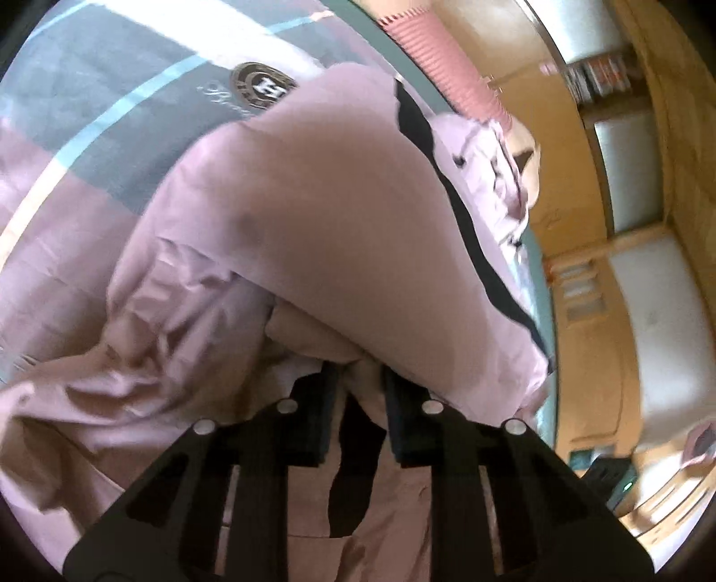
Identify whichever of point [246, 438] and point [335, 234] lies farther from the camera.
point [335, 234]
which of point [264, 148] and point [539, 120] does the camera see from farther away
point [539, 120]
Is the gap between the camera and point [300, 189] smaller than 5 cm?
no
